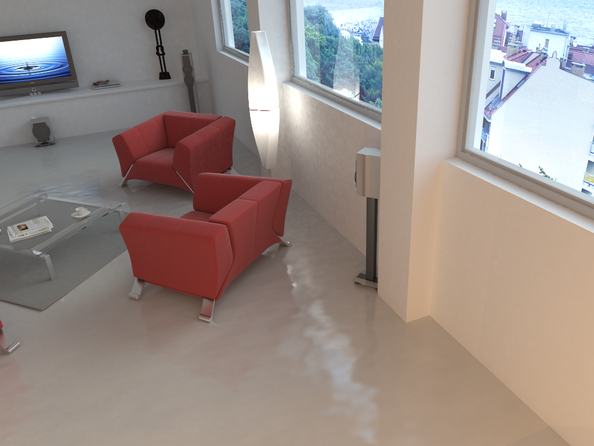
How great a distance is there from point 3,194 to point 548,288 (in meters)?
6.16

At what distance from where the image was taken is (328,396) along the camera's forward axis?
3105mm

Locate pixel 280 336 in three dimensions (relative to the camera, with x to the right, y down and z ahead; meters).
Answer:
(-0.12, 0.80, 3.63)

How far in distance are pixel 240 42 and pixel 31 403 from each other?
5390 millimetres

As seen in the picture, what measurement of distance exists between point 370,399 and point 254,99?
316cm

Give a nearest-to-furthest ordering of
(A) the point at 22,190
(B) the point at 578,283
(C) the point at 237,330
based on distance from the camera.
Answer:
1. (B) the point at 578,283
2. (C) the point at 237,330
3. (A) the point at 22,190

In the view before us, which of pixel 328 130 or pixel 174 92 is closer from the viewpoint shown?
pixel 328 130

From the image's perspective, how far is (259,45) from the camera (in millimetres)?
4865

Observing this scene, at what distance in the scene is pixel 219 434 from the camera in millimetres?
2897

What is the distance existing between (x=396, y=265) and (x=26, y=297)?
2.99 meters

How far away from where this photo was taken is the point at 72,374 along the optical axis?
3.40 metres

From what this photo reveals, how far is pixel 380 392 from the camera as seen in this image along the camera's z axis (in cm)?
311

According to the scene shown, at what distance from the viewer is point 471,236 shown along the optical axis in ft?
10.2

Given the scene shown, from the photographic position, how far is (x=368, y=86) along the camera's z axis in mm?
4125

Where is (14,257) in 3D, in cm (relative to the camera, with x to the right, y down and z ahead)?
(-266, 33, 485)

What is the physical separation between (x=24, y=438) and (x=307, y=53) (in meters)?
3.98

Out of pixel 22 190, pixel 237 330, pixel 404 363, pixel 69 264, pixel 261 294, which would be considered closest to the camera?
pixel 404 363

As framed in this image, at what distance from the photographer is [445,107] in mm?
3067

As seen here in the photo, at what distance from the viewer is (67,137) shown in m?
8.39

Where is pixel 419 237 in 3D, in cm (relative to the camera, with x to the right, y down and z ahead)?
(81, 10, 341)

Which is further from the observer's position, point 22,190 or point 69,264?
point 22,190

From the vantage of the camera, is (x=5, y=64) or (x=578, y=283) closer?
(x=578, y=283)

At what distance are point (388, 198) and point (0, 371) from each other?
2869 millimetres
